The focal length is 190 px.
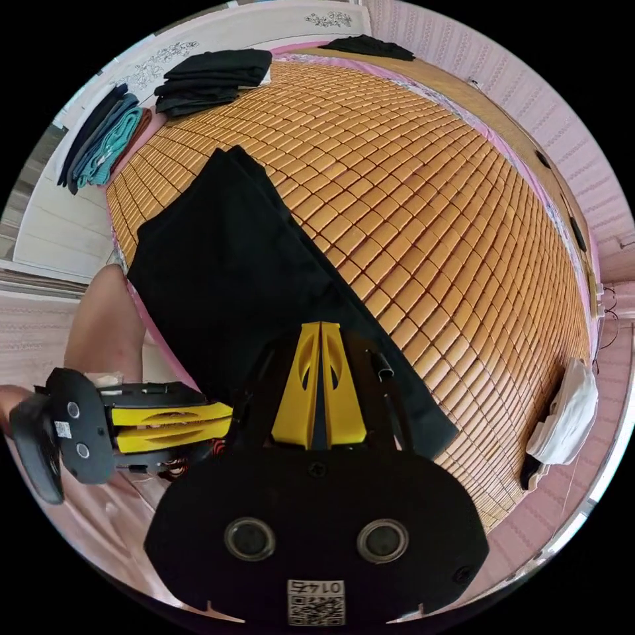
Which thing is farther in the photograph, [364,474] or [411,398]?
[411,398]

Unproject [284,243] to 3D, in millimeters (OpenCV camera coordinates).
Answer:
(-45, -105, 223)

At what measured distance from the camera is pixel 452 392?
0.718ft

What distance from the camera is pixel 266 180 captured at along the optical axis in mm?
229

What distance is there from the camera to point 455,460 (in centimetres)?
21.8

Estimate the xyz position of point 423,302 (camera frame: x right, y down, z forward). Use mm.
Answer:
(137, -31, 222)

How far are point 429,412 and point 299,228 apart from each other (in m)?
0.31

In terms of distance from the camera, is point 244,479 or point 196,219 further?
point 196,219

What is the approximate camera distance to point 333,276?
22.7cm

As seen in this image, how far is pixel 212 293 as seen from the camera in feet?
0.72

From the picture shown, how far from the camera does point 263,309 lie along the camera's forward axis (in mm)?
223

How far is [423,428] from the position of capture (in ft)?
0.71

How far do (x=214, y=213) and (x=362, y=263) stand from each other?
22.7 centimetres

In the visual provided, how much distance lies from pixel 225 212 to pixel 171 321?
0.18 metres

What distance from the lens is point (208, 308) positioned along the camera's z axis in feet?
0.72

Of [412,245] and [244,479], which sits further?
[412,245]

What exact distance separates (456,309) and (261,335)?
0.27 m

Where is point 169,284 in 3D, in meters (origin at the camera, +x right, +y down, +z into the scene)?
(-0.224, -0.061, 0.221)

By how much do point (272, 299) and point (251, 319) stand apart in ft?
0.12

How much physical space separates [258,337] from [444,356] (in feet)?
0.81

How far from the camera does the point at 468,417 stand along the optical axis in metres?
0.22
